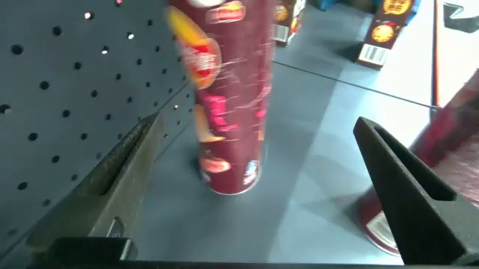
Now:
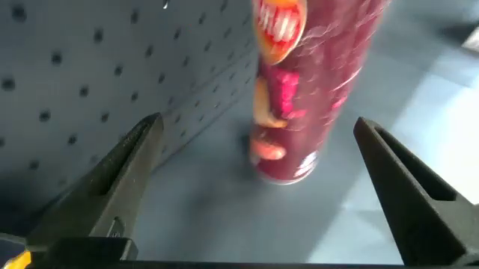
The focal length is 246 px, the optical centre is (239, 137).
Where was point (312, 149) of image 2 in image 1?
[251, 155]
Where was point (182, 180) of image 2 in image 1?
[142, 210]
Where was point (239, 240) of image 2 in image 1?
[205, 253]
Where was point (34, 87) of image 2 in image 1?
out of view
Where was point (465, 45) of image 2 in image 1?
[360, 58]
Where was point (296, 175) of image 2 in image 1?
[246, 184]
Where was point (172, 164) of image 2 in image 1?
hidden
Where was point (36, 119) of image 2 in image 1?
out of view
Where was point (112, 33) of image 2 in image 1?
[59, 83]
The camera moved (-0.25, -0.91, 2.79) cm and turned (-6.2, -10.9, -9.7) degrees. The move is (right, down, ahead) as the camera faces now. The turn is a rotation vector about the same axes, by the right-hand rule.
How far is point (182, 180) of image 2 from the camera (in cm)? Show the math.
Match in image 1: (142, 210)
Lens distortion: small
Without the rotation = (142, 210) rotated by (6.2, 10.9, 9.7) degrees = (186, 167)
Parallax in y = 167 - 180 = -13 px
Pixels from centre = 167 - 137 = 30 px
Depth = (focal length * move down - pixels from centre * move ahead) / parallax = (246 * (-0.91) - 30 * 2.79) / (-13) = (-223.86 - 83.7) / (-13) = -307.56 / (-13) = 23.7 cm
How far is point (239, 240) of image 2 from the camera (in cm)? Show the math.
Match in image 1: (205, 253)
Lens distortion: small
Without the rotation = (205, 253) rotated by (6.2, 10.9, 9.7) degrees = (236, 218)
Parallax in y = 218 - 240 = -22 px
Pixels from centre = 218 - 137 = 81 px
Depth = (focal length * move down - pixels from centre * move ahead) / parallax = (246 * (-0.91) - 81 * 2.79) / (-22) = (-223.86 - 225.99) / (-22) = -449.85 / (-22) = 20.4 cm
